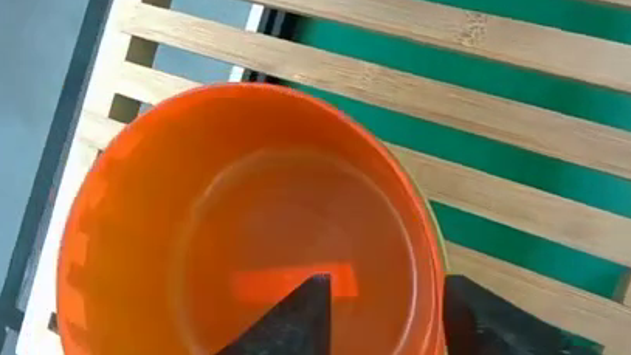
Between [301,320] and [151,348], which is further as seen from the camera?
[151,348]

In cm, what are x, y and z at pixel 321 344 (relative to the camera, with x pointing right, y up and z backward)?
(0.1, -2.9, -8.5)

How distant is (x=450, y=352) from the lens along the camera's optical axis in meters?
0.096

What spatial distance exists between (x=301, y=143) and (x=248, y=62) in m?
0.070

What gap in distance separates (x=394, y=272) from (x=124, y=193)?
0.088m

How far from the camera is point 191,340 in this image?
174mm

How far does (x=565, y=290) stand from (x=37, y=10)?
5.517ft

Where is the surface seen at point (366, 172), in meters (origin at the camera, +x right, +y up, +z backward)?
(0.016, 0.001, -0.152)

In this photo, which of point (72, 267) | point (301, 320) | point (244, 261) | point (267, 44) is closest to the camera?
point (301, 320)

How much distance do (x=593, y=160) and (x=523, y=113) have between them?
28 millimetres

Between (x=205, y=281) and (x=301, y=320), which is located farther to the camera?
(x=205, y=281)

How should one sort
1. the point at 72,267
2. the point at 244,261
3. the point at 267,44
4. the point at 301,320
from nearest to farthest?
the point at 301,320 → the point at 72,267 → the point at 244,261 → the point at 267,44

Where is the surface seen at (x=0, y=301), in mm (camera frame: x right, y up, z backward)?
(-911, -361, -1475)

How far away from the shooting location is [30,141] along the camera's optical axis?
1474mm

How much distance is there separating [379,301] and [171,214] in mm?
76

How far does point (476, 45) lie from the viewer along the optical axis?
182mm

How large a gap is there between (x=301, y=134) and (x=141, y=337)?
0.085 meters

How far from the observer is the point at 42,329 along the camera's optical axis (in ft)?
0.808

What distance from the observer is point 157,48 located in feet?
0.785

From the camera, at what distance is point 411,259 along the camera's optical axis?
148 millimetres

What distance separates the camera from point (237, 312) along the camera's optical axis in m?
0.173

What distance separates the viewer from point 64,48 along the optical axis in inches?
57.34

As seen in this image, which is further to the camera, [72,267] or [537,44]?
[537,44]
